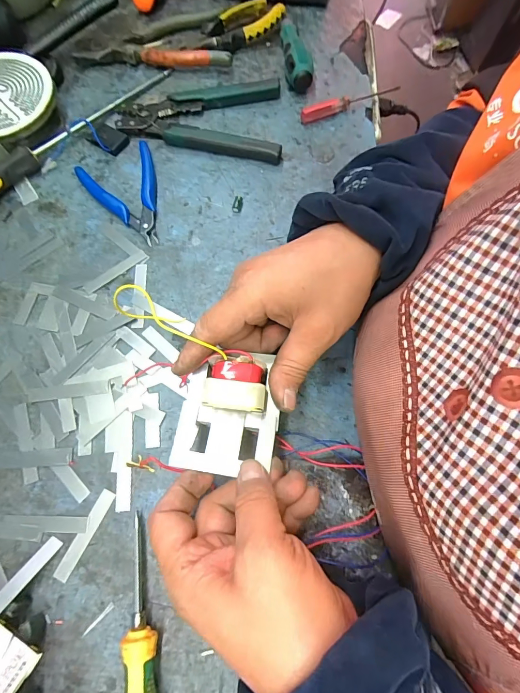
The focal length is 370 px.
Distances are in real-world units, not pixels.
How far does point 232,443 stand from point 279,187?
10.74 inches

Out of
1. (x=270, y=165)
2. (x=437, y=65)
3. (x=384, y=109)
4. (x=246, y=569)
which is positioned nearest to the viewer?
(x=246, y=569)

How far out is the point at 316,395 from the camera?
313 millimetres

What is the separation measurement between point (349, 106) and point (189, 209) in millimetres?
224

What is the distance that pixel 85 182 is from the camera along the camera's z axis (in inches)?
14.80

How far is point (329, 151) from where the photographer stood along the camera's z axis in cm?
41.1

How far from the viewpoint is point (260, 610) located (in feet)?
0.55

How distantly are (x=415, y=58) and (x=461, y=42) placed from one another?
0.711 feet

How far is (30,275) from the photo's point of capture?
349 mm

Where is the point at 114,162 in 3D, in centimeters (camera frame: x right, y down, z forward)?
(-15.8, -20.0, 39.7)

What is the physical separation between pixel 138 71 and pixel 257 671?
57.6cm

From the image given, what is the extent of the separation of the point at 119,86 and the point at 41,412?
0.40 metres

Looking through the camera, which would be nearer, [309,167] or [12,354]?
[12,354]

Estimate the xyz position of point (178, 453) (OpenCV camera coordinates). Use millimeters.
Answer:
(-55, 72, 246)

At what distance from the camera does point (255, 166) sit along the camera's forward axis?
398 mm

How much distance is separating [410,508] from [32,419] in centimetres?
28.8

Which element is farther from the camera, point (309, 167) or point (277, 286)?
point (309, 167)

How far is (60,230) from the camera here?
36.8 cm

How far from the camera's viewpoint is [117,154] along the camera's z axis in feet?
1.31

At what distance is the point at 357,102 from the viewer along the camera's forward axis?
0.42 m

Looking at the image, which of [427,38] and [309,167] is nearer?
[309,167]

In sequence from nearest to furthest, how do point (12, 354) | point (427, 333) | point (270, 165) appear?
point (427, 333) → point (12, 354) → point (270, 165)

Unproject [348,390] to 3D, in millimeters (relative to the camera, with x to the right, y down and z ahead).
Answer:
(74, 37, 315)
